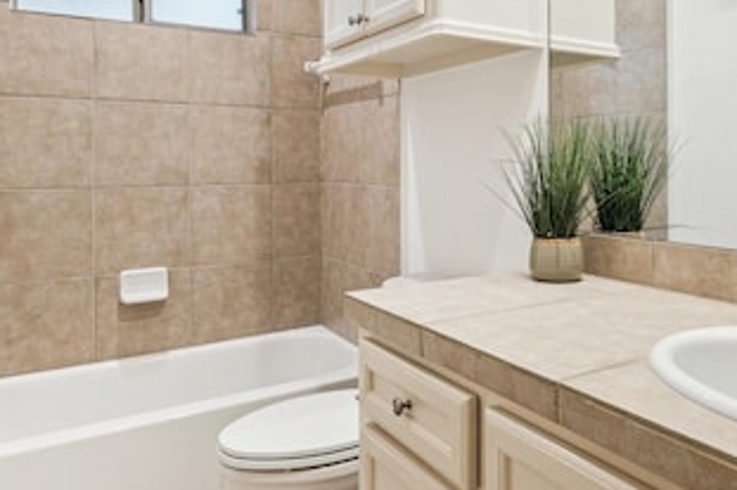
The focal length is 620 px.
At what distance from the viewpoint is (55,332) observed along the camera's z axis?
269 centimetres

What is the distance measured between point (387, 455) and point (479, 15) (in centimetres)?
98

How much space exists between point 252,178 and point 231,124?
257 mm

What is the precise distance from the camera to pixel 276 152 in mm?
2950

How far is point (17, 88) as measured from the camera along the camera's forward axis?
8.28 ft

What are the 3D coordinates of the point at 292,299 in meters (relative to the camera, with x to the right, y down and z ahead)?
(-0.32, 0.23, 3.06)

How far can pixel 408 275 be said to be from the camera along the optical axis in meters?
2.05

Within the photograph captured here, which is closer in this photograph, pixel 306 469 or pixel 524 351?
pixel 524 351

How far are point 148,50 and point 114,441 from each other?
148 cm

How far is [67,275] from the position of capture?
106 inches

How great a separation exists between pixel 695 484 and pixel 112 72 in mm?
2608

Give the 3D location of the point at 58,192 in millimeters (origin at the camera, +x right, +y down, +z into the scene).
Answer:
(-1147, -223, 2630)

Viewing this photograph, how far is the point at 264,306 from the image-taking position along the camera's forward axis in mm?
3008

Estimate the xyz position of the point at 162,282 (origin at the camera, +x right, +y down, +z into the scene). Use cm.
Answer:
(-81, 13, 279)

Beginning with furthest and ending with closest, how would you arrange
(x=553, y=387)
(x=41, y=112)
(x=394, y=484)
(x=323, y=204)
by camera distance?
(x=323, y=204), (x=41, y=112), (x=394, y=484), (x=553, y=387)

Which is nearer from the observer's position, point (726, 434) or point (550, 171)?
point (726, 434)

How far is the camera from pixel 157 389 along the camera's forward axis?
2.80 m

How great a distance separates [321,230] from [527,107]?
1651mm

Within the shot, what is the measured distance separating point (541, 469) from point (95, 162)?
7.67 feet

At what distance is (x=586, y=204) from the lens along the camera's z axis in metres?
1.40

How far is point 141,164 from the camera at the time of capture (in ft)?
8.95

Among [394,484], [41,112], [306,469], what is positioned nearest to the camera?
[394,484]
